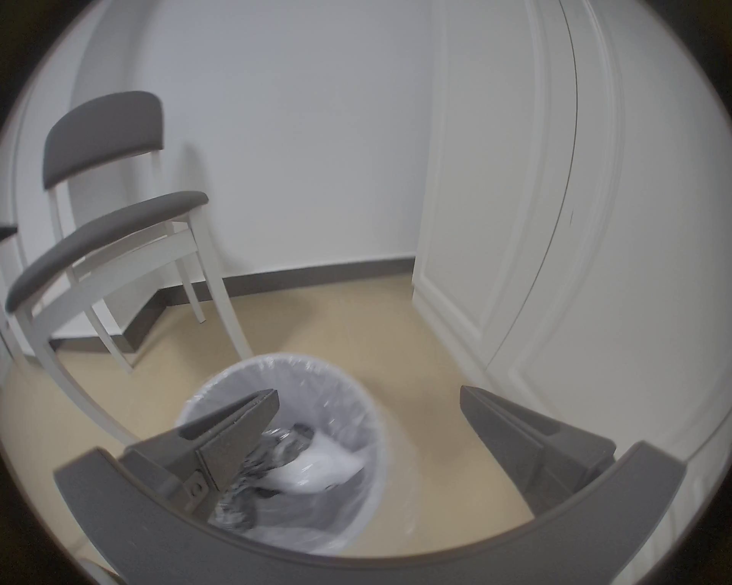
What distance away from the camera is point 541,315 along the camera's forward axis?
26.0 cm

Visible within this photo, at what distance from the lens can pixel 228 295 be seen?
731 mm

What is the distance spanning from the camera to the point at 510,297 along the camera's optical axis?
0.323 m

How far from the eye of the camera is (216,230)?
0.595 metres

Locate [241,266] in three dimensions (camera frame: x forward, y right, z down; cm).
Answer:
(69.5, -49.1, -10.4)

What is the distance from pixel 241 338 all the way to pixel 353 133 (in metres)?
0.702

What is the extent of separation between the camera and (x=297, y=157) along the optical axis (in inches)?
21.86

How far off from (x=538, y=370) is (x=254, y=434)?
41.2 cm

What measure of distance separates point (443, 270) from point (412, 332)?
22.6cm

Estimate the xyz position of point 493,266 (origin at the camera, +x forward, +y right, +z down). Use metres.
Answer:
(0.354, 0.259, -0.053)

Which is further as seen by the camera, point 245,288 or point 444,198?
point 245,288

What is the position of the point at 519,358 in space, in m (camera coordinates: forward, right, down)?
(0.305, 0.293, 0.125)

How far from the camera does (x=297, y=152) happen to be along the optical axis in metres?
0.546

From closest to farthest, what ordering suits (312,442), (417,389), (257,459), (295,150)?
(257,459) < (312,442) < (417,389) < (295,150)

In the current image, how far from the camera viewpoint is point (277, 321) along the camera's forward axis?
639 millimetres

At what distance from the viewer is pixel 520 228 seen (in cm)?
28.0

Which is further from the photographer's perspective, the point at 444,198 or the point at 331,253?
the point at 331,253

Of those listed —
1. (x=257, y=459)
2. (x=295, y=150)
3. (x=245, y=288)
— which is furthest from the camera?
(x=245, y=288)

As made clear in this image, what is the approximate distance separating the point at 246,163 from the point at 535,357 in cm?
91.0

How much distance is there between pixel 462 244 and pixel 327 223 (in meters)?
0.488

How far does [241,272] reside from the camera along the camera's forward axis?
70.9 cm

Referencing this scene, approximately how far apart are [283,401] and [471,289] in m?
0.434

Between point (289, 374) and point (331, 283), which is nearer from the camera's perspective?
point (289, 374)
